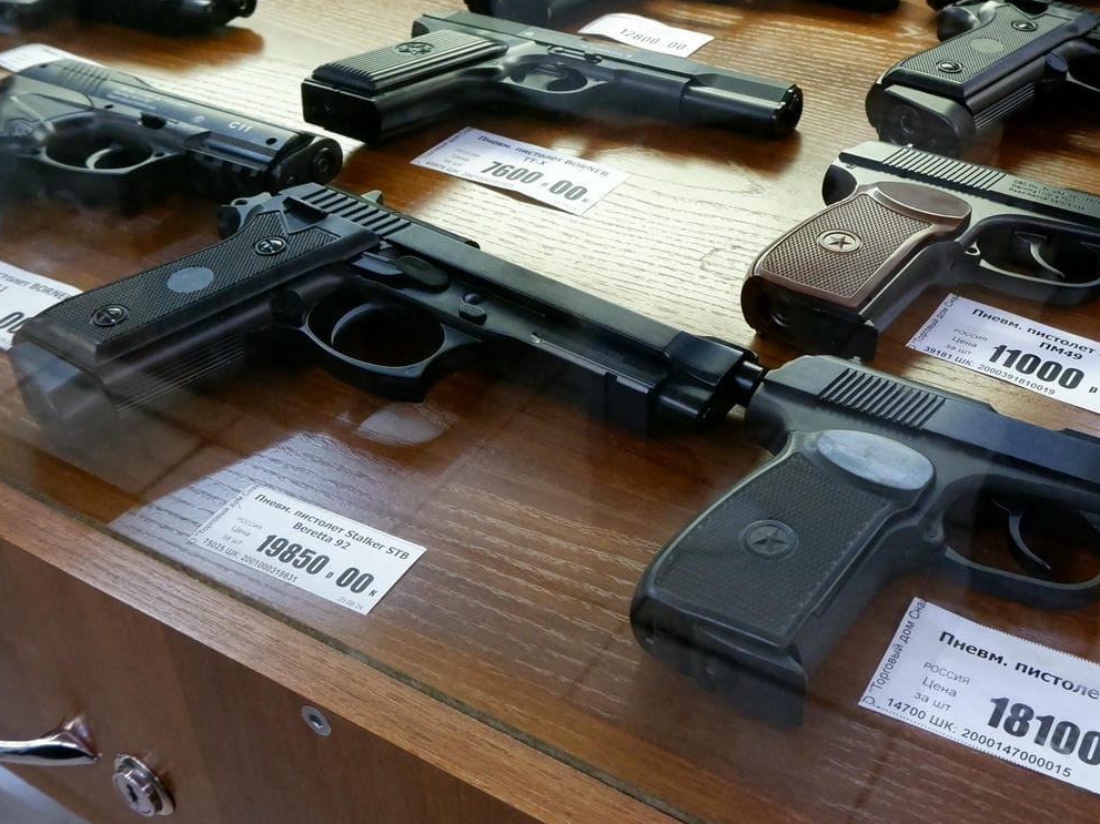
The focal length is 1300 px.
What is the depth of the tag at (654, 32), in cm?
64.7
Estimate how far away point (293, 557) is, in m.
0.369
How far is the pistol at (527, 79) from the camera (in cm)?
57.5
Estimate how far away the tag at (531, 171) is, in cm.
53.8
